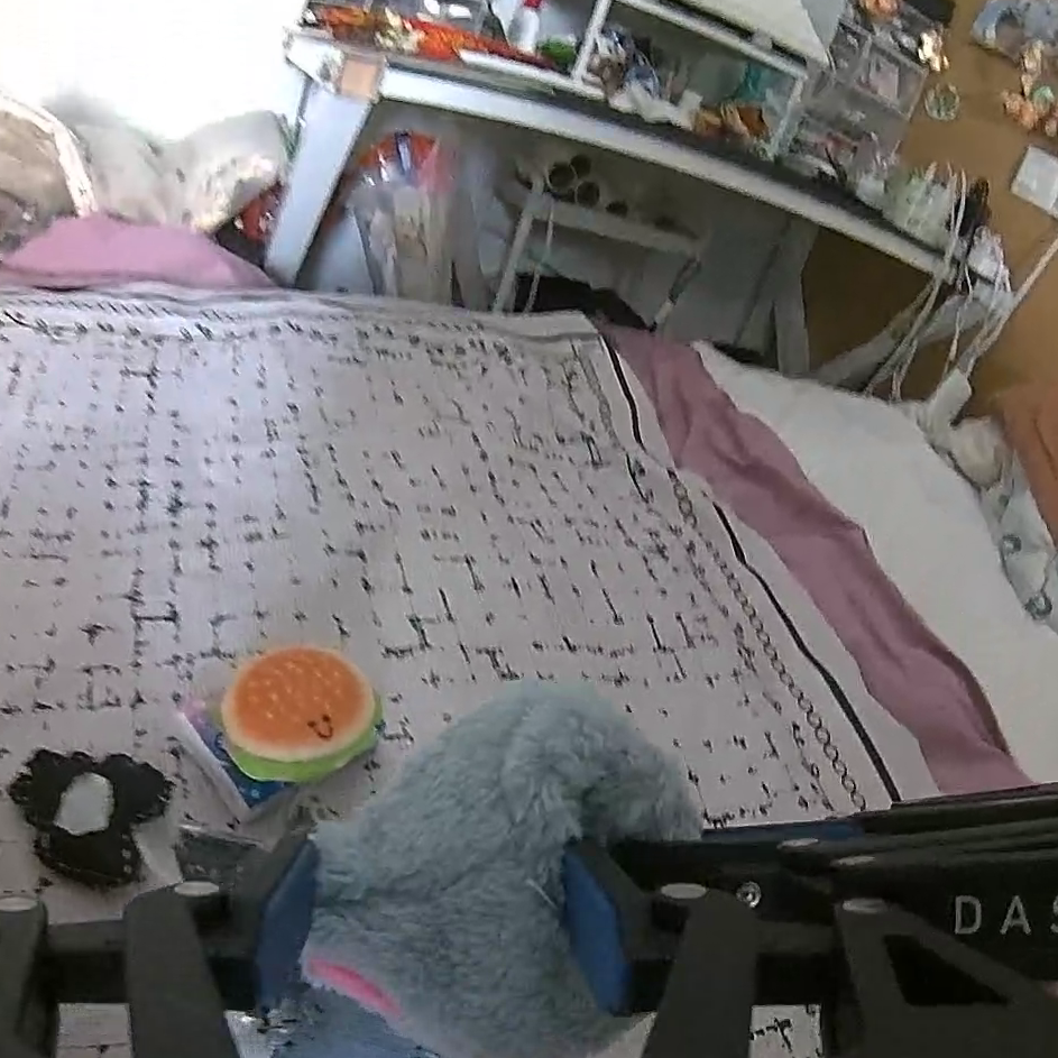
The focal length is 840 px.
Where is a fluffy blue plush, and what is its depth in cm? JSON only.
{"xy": [437, 930], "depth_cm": 14.1}
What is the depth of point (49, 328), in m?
0.551
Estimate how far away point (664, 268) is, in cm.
111.2
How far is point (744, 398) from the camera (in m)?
0.765
